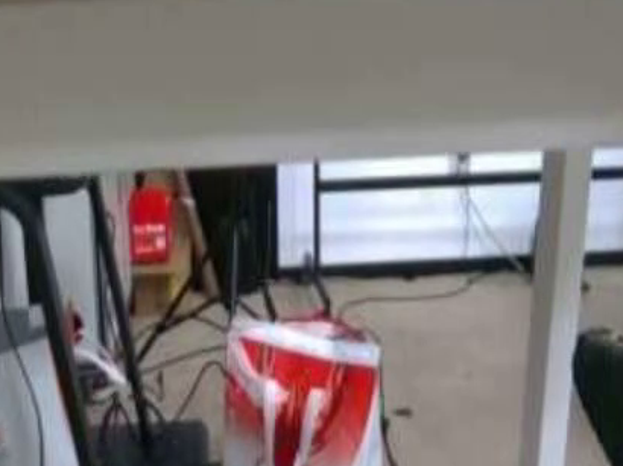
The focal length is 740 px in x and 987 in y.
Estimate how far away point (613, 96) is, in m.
0.24
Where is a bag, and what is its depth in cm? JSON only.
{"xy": [301, 428], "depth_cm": 132.8}
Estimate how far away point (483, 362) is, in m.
2.16
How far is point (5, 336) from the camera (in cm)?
114.7
